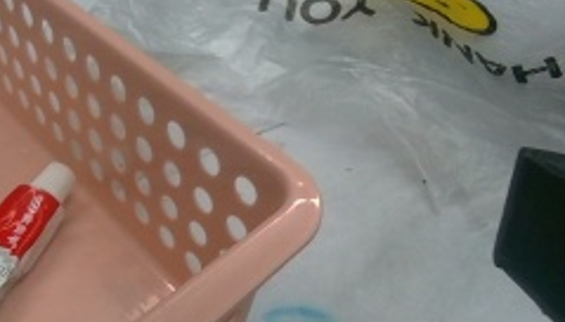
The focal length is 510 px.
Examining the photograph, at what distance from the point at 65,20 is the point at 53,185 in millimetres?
64

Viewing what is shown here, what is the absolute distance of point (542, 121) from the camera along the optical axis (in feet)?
1.069

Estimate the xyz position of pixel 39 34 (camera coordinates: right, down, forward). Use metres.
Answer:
(-0.093, -0.049, 0.190)

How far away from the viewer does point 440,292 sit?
0.717 ft

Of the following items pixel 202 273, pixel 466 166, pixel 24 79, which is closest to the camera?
pixel 202 273

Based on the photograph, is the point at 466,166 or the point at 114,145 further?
the point at 466,166

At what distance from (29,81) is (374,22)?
0.741 feet

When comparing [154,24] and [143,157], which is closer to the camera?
[143,157]

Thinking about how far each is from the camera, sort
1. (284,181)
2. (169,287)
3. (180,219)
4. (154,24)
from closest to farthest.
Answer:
(284,181) < (180,219) < (169,287) < (154,24)

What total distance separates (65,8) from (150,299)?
0.109 meters

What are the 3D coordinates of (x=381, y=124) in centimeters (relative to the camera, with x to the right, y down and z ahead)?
(5.3, -1.9, 29.0)

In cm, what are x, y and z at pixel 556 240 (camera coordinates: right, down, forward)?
(3.9, 1.2, 7.9)

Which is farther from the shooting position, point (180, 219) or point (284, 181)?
point (180, 219)

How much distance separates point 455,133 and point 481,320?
0.389 feet

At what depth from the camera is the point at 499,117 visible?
32.0cm

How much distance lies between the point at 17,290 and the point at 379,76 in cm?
23.0

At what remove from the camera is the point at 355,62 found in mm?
324

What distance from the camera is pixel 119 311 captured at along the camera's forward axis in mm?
180

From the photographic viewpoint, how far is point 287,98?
0.293 meters

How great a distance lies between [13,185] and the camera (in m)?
0.213

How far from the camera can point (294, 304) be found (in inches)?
7.89

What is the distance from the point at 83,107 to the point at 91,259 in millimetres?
59

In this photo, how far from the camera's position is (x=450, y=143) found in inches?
11.51
